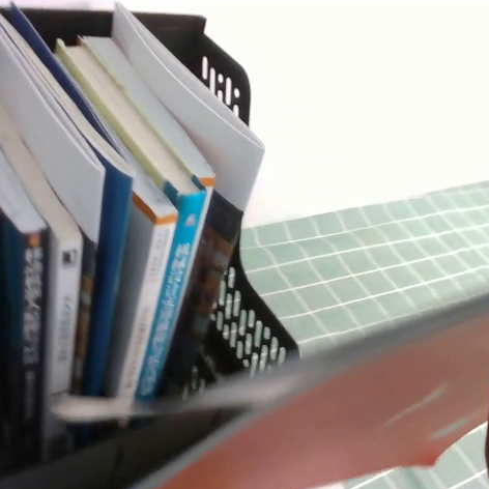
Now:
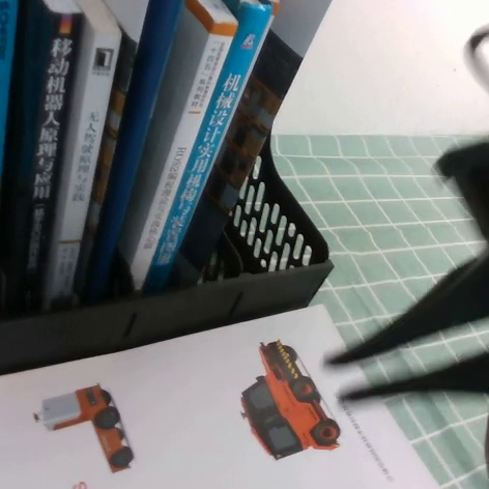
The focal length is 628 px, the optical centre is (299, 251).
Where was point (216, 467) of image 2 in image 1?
out of view
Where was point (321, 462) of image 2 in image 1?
out of view
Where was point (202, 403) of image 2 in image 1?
out of view
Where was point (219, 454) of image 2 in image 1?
out of view
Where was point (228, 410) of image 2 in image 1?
out of view
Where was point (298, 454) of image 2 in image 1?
out of view
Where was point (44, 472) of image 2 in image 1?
out of view
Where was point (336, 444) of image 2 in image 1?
out of view
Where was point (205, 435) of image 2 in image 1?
out of view
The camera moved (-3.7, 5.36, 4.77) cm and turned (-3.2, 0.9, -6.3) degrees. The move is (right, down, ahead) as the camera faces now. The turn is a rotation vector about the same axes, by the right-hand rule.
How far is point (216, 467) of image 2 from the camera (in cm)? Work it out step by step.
Match in image 1: out of view, so can't triangulate
Depth ≈ 39.5 cm
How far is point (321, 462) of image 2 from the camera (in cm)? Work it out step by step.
Match in image 1: out of view, so can't triangulate
Depth ≈ 43.7 cm
